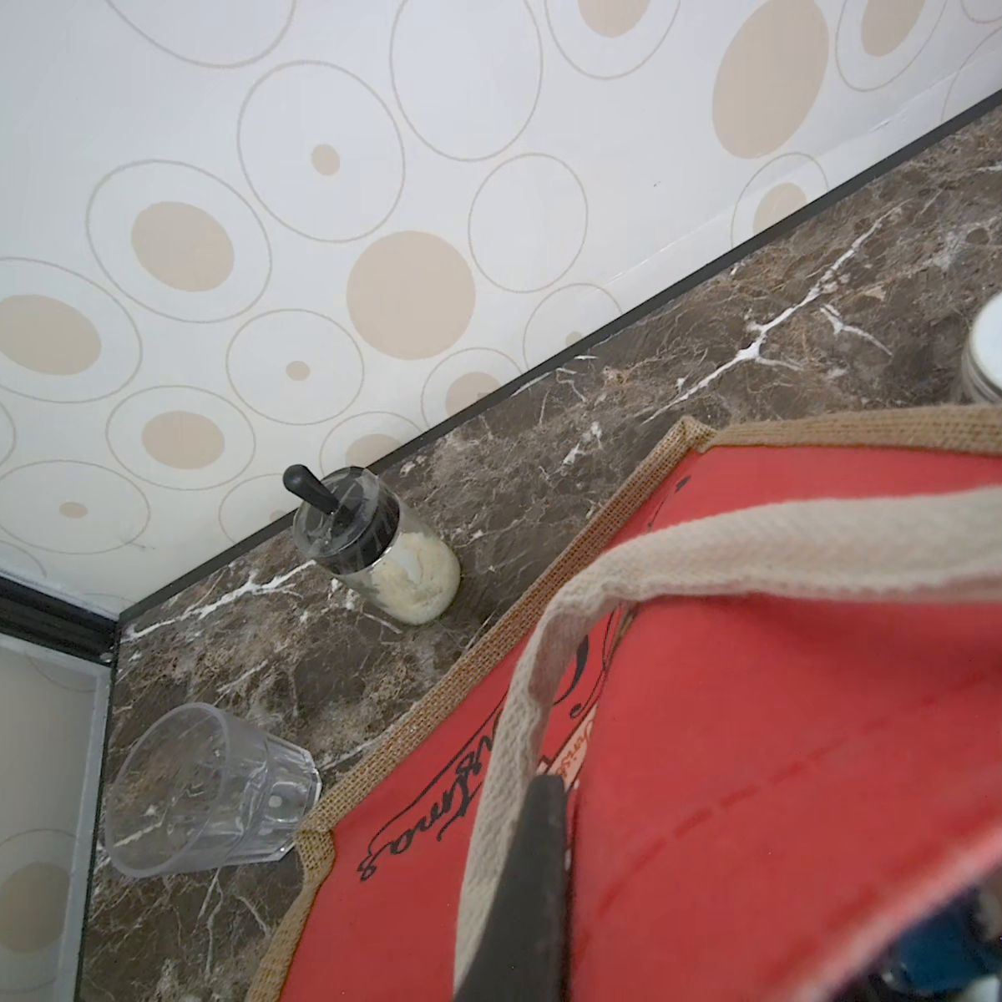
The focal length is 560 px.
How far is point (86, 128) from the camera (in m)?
0.32
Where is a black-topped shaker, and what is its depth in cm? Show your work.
Location: (380, 556)
Edges: (337, 578), (397, 498)
Size in the image = √((397 - 337)² + (578 - 498)²) = 100 px
True size ≈ 6.0 cm
Distance = focal length · true size / size in the image = 560 · 6.0 / 100 = 33.6 cm
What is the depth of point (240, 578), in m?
0.51
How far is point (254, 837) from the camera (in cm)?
33.4
